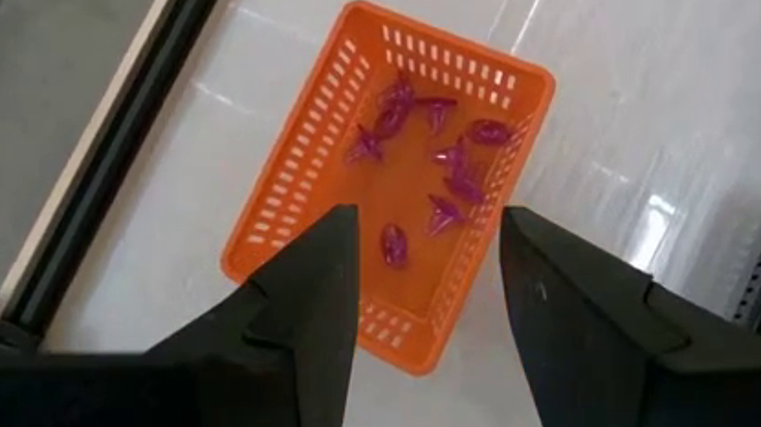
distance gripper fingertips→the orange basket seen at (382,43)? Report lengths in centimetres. 22.7 cm
